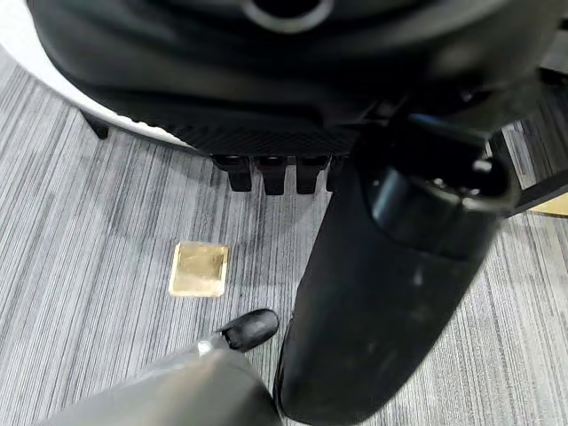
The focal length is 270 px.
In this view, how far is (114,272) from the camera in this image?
1.926 ft

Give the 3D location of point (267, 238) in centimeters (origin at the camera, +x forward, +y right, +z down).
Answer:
(65.6, -7.3, 3.2)

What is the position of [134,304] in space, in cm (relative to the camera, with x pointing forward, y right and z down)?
(57.2, -34.6, 16.9)

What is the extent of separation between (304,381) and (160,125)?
7.7 cm

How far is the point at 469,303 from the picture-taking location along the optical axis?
2.224 ft

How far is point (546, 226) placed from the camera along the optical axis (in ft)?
2.65

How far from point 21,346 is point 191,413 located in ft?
2.24

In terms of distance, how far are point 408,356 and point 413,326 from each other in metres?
0.01

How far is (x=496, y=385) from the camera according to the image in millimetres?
617

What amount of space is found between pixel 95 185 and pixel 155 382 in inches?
27.61

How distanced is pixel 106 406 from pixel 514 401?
82.5 cm

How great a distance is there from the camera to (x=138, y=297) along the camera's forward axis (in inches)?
22.71

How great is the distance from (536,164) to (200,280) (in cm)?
111.9

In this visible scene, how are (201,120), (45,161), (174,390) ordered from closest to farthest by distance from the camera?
(201,120) < (174,390) < (45,161)

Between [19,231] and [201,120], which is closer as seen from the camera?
[201,120]

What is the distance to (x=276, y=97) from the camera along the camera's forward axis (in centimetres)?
5.2

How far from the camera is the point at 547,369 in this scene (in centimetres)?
64.8

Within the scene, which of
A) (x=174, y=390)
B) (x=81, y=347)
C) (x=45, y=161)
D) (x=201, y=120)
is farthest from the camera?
(x=45, y=161)

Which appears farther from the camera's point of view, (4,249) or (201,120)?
(4,249)

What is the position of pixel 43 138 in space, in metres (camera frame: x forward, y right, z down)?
(0.671, -0.643, -0.222)

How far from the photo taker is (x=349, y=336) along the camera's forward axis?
0.211ft

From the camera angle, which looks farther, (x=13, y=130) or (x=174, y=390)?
(x=13, y=130)

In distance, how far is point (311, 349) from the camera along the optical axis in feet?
0.23
